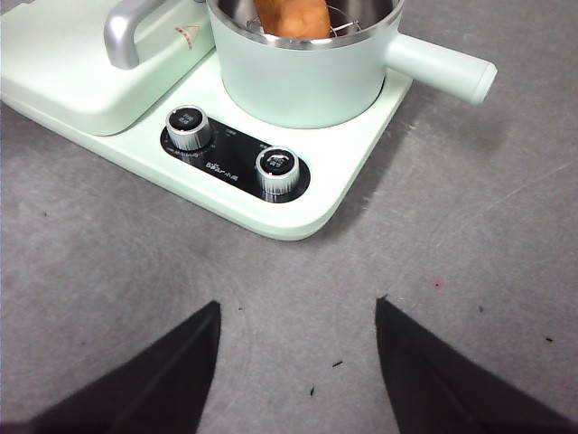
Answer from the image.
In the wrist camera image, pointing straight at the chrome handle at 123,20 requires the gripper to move up.
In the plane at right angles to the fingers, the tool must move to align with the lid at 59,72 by 19.5 centimetres left and 6.0 centimetres up.
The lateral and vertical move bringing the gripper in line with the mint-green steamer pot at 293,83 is 0.2 centimetres left and 5.4 centimetres up.
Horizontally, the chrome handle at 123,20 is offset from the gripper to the left.
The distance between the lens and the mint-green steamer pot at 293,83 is 31.0 centimetres.
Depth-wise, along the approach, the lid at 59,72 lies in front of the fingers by 25.2 centimetres.
